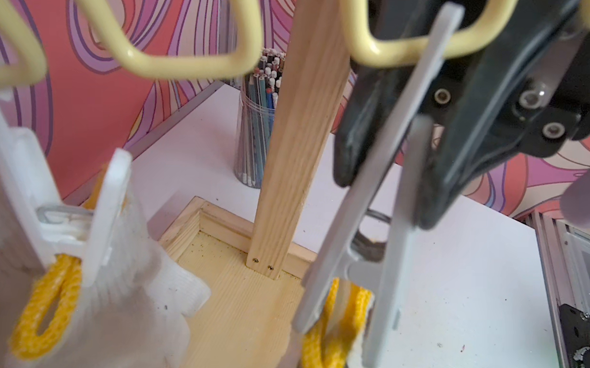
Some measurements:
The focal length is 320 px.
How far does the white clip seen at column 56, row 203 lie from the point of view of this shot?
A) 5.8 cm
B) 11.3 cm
B)
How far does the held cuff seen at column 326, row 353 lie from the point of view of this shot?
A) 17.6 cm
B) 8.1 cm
B)
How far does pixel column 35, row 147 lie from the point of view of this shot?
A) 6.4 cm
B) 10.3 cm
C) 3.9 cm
B)
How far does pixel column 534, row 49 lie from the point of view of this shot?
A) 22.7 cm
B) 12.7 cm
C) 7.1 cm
C)
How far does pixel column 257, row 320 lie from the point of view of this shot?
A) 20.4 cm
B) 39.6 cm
B)
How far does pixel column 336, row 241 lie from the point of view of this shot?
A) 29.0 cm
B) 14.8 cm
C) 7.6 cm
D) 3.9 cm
C)
